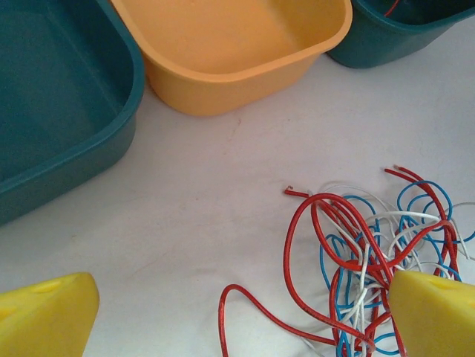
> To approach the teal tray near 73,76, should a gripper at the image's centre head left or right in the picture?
Left.
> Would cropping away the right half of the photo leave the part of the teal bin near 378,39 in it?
No.
